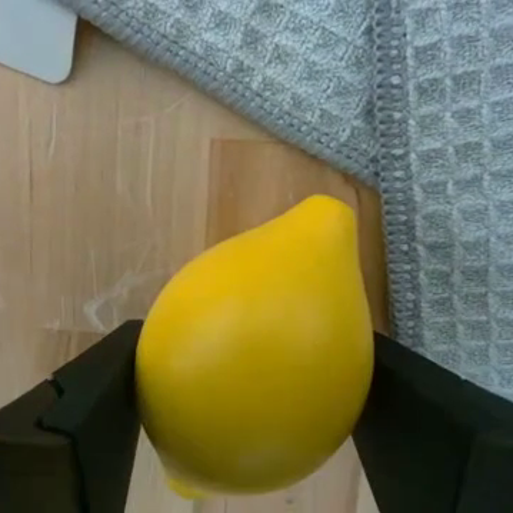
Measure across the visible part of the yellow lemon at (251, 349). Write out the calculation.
True size ~ 4.2 cm
Opposite edges: (136, 367), (372, 331)
Size in the image = sqrt((372 - 136)**2 + (367 - 331)**2) = 239 px
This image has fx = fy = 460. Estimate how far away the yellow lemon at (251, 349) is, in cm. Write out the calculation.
Distance = focal length * true size / size in the image = 460 * 4.2 / 239 = 8.1 cm
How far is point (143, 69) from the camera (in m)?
0.099
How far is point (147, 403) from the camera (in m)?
0.082
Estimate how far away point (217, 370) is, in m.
0.075
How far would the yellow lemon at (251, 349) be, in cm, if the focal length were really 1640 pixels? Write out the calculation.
Distance = focal length * true size / size in the image = 1640 * 4.2 / 239 = 28.8 cm
